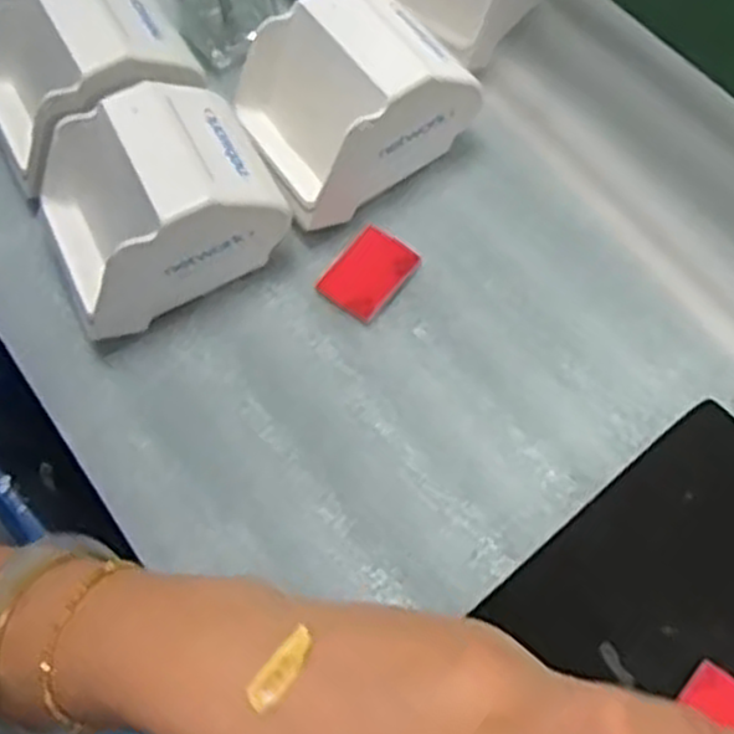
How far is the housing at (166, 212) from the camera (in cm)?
50.4
